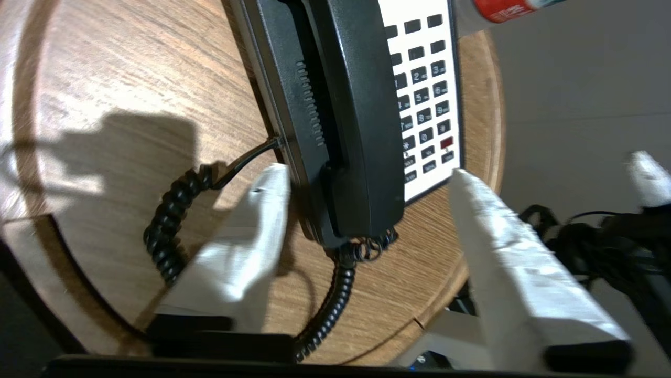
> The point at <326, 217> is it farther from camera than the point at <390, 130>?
yes
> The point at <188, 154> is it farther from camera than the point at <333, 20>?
yes
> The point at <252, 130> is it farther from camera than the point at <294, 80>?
yes
